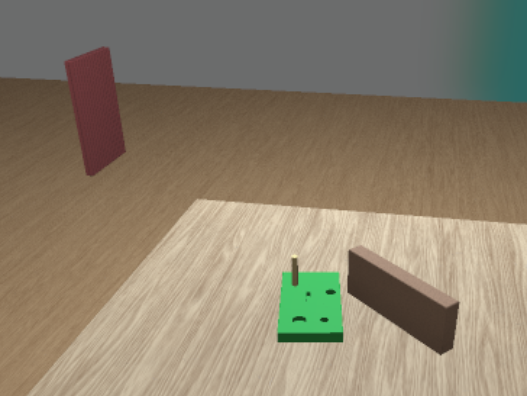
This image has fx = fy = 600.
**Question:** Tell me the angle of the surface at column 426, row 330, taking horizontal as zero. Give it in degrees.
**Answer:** 90

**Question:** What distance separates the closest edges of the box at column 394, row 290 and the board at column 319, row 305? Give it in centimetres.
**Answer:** 1.0

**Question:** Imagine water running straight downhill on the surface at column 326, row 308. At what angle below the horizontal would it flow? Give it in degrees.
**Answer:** 0

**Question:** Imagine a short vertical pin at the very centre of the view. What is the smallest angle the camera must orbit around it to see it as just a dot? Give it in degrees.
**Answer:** 66

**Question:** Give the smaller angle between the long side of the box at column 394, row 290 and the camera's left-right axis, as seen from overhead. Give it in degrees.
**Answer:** 57

